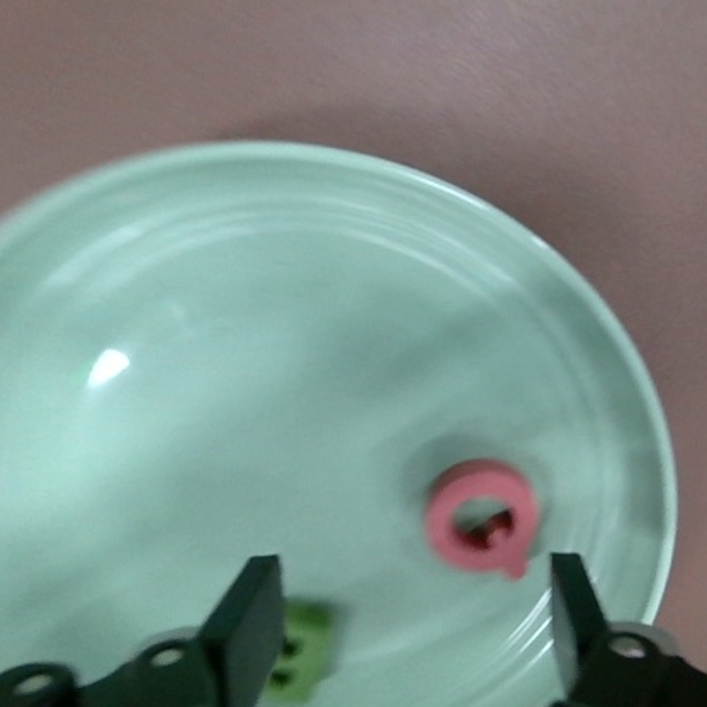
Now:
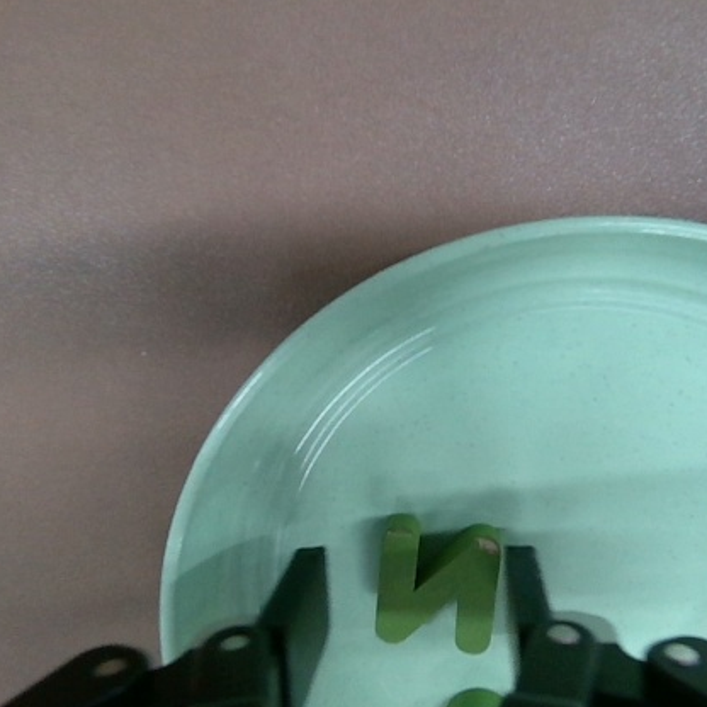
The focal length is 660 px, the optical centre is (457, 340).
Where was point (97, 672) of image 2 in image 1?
on the gripper
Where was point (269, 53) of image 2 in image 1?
out of view
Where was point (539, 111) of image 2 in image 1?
[42, 100]
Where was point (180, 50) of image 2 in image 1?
out of view
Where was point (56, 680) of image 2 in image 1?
on the gripper
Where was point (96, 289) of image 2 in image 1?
out of view
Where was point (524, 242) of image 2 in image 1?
[27, 230]
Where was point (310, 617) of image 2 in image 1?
on the gripper
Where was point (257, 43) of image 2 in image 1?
out of view
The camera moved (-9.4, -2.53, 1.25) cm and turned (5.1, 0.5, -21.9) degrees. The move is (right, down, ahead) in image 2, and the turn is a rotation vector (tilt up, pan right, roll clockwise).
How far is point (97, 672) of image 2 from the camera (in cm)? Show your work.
Match in image 1: it moves with the camera, so can't triangulate
Depth ~ 10.4 cm
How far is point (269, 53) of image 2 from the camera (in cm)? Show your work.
Match in image 1: out of view, so can't triangulate
Depth ~ 15.0 cm
